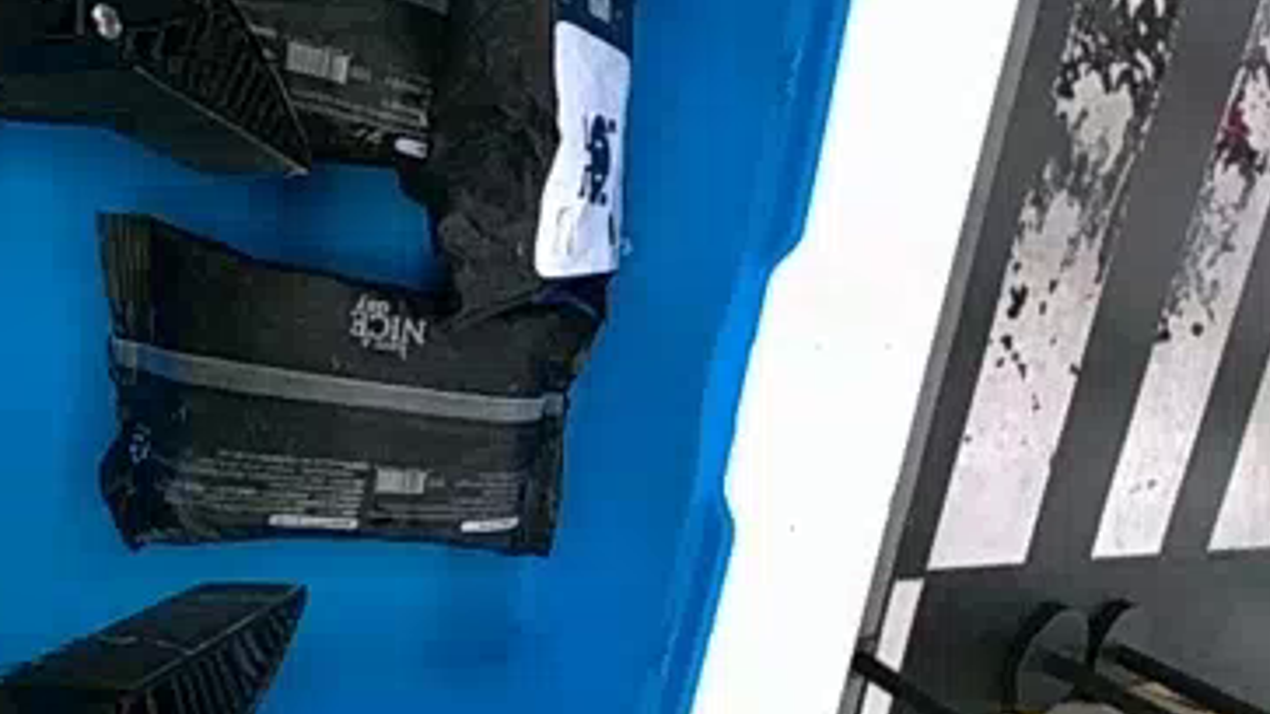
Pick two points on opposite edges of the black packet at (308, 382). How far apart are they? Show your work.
Actual size ≈ 12.4 cm
Edges: (114, 379), (565, 387)
Size in pixels = √((565 - 114)² + (387 - 379)²) = 451 px
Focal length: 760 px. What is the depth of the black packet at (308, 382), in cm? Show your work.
Depth = focal length × actual size / size in pixels = 760 × 12.4 / 451 = 20.9 cm
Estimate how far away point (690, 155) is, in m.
0.242
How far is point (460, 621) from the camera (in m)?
0.284
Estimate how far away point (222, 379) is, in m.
0.195
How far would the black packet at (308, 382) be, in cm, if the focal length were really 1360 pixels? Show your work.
Depth = focal length × actual size / size in pixels = 1360 × 12.4 / 451 = 37.4 cm
